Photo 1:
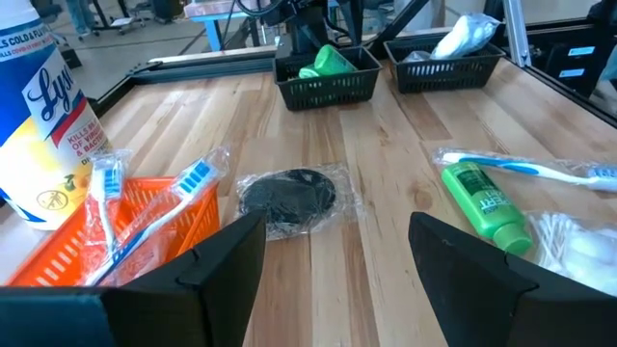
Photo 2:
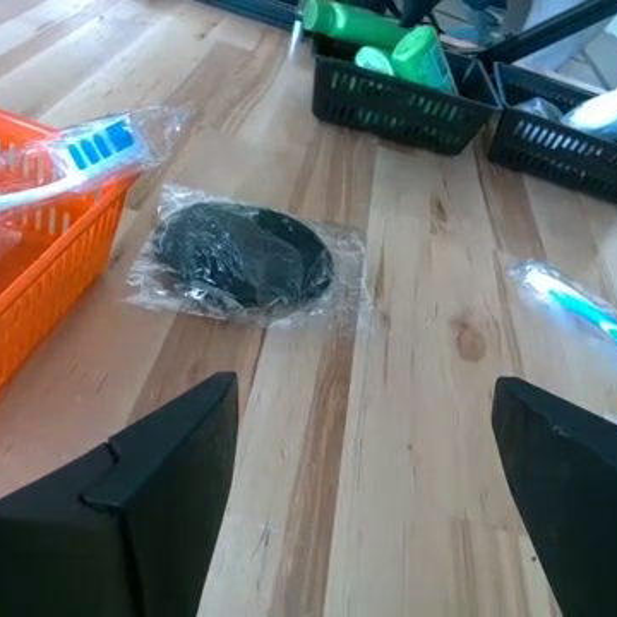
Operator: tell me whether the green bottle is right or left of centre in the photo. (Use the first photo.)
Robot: right
